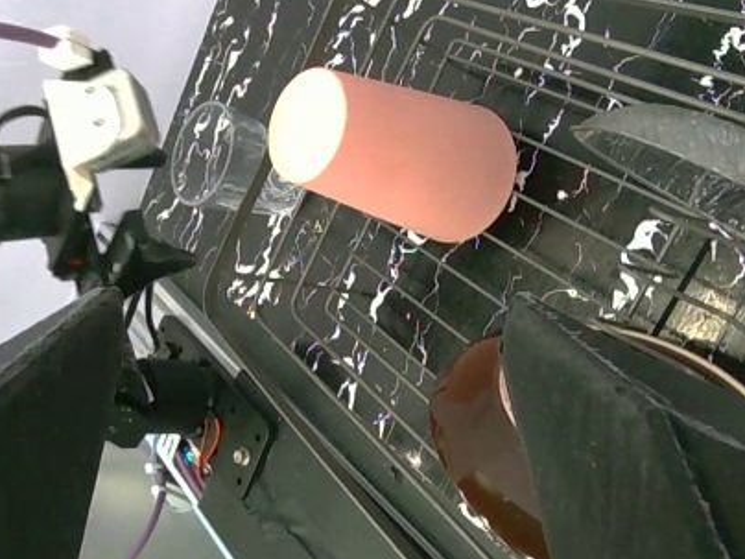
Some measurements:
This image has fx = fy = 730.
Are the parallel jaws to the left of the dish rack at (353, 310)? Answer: yes
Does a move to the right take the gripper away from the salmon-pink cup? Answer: no
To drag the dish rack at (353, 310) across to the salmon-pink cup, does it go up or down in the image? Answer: up
